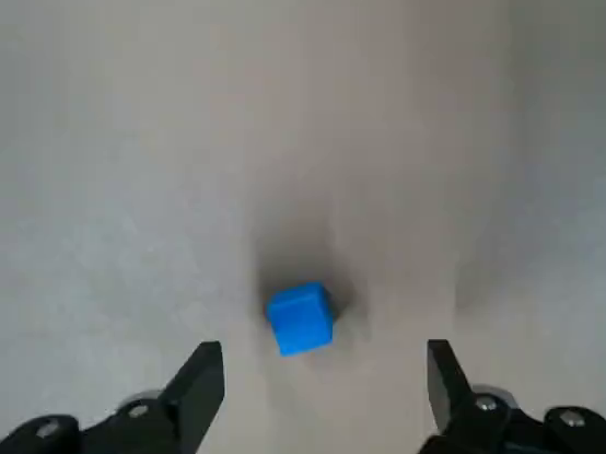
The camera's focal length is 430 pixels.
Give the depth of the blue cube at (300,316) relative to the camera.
About 16.1 cm.
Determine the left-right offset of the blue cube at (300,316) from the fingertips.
1.1 cm to the left.
